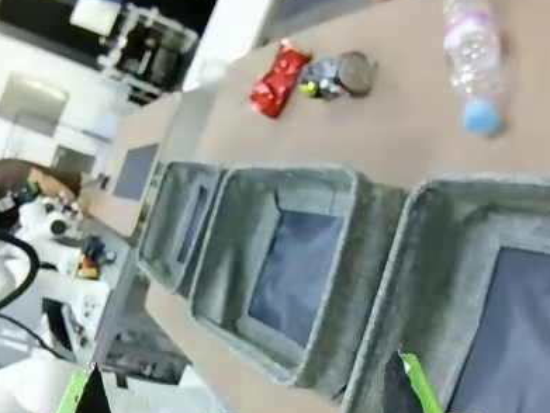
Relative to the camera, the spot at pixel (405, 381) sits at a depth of 0.123m.
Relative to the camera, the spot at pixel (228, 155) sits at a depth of 0.985m.
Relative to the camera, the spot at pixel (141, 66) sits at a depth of 5.276m.
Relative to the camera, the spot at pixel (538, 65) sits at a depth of 0.423m.
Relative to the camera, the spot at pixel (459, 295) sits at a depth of 0.407m.
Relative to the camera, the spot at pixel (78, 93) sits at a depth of 6.218m.
